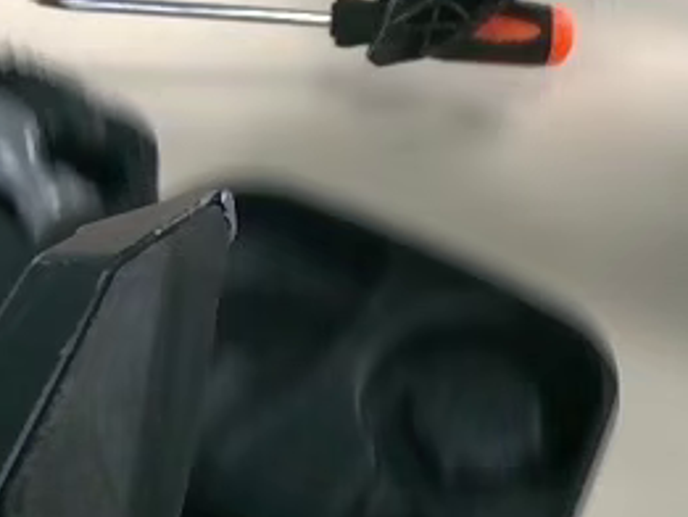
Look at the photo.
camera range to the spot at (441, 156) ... 34.9 centimeters
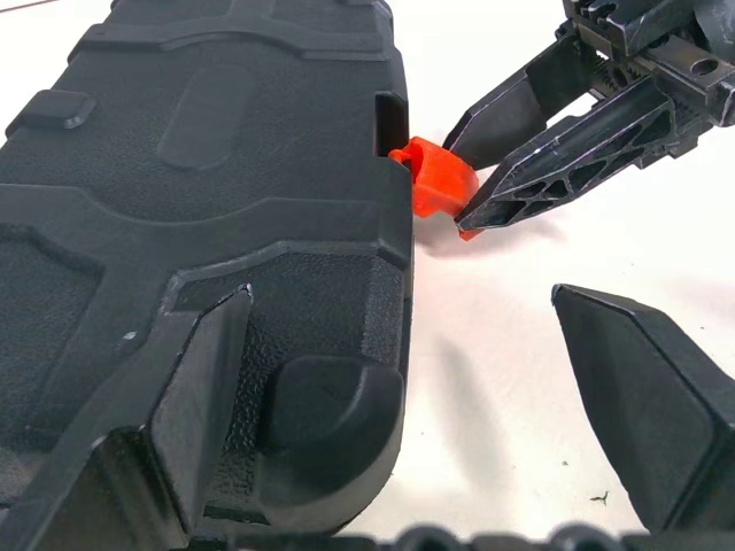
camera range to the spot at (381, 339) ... 10.5 centimeters
